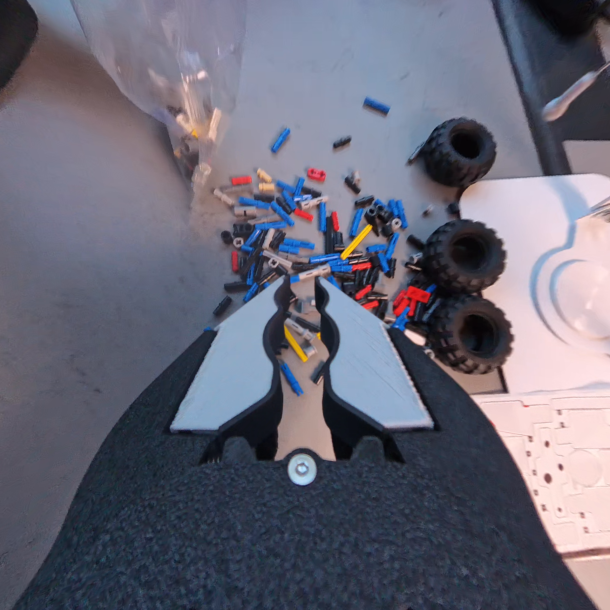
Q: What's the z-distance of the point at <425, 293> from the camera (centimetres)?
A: approx. 19.1 cm
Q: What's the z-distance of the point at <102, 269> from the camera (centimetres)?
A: approx. 18.0 cm
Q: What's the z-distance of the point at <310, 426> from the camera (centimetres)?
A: approx. 17.4 cm
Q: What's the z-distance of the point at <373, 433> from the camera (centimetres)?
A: approx. 6.4 cm
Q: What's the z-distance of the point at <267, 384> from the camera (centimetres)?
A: approx. 7.4 cm
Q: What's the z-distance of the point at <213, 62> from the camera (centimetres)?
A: approx. 11.4 cm
